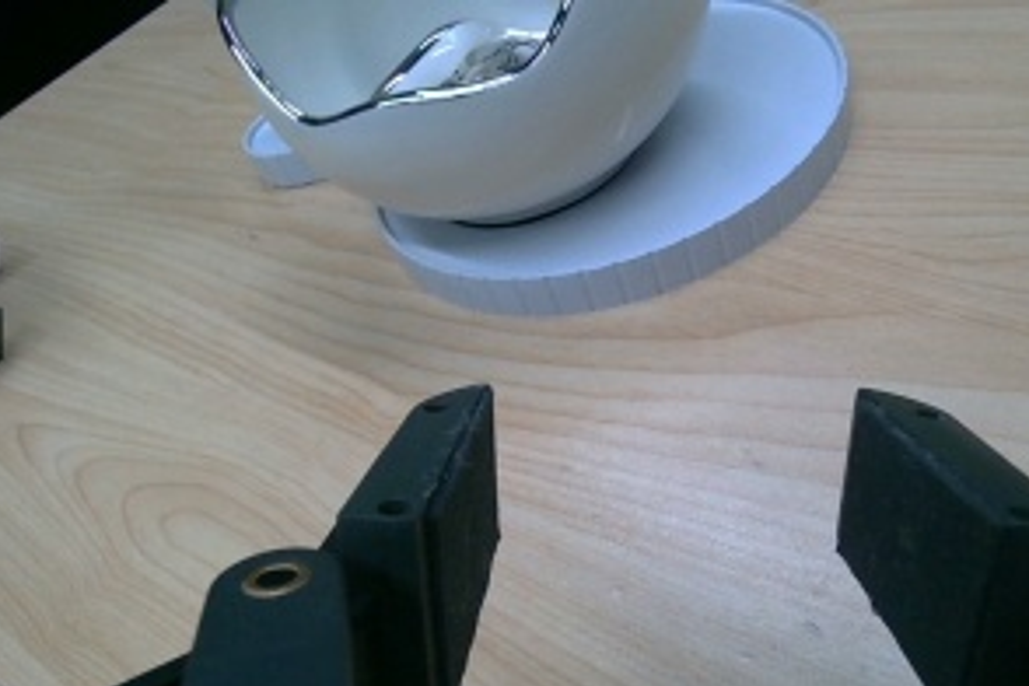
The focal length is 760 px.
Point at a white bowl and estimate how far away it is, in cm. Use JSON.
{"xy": [463, 106], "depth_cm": 17.8}
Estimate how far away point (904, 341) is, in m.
0.19
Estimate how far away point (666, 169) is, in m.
0.23
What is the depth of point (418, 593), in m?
0.07
